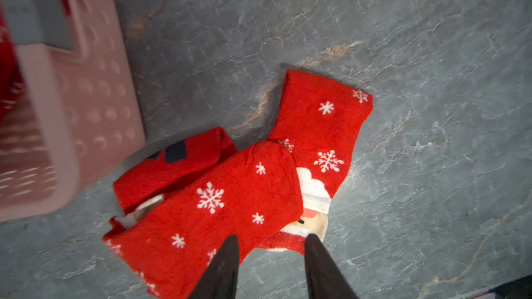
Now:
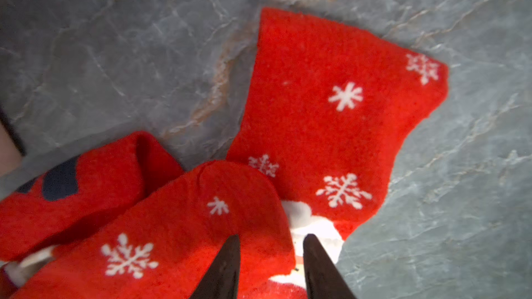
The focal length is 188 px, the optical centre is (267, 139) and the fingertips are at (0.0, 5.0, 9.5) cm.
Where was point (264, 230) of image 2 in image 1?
[286, 185]
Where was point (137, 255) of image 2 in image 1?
[215, 195]
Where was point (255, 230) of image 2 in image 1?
[281, 185]
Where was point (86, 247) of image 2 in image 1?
[188, 189]
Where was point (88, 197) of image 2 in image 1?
[190, 161]
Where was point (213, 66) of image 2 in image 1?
[260, 94]
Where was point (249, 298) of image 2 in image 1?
[272, 244]
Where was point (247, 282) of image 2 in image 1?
[274, 223]
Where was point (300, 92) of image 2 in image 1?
[305, 106]
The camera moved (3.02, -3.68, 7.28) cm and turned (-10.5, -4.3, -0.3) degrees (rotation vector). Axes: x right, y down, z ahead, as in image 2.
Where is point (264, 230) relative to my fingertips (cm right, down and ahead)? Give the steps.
Same point in image 1: (286, 185)
Lens distortion: small
Without the rotation = (286, 185) rotated by (10.5, 4.3, 0.3) degrees = (300, 150)
Shift in y = 150 - 230 = -80 px
Pixels from centre = 150 - 139 = 11 px
Depth = (focal length × move down - pixels from centre × move ahead) / shift = (188 × (-3.68) - 11 × 7.28) / (-80) = (-691.84 - 80.08) / (-80) = -771.92 / (-80) = 9.6 cm
Right of the camera ≈ -0.2 cm
Down from the camera ≈ 4.4 cm
From the fingertips = (right, down, depth) - fingertips = (-0.2, 4.4, 9.6) - (0.0, 5.0, 9.5) = (-0.2, -0.6, 0.1) cm
Between the fingers? yes
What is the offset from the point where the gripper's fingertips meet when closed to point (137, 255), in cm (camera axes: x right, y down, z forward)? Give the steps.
Same point in image 1: (215, 195)
Lens distortion: small
Without the rotation = (215, 195) rotated by (10.5, 4.3, 0.3) degrees = (231, 158)
Shift in y = 158 - 255 = -97 px
Pixels from centre = 158 - 139 = 19 px
Depth = (focal length × move down - pixels from centre × move ahead) / shift = (188 × (-3.68) - 19 × 7.28) / (-97) = (-691.84 - 138.32) / (-97) = -830.16 / (-97) = 8.6 cm
Right of the camera ≈ -6.0 cm
Down from the camera ≈ 4.9 cm
From the fingertips = (right, down, depth) - fingertips = (-6.0, 4.9, 8.6) - (0.0, 5.0, 9.5) = (-6.0, -0.1, -0.9) cm
Between the fingers? no
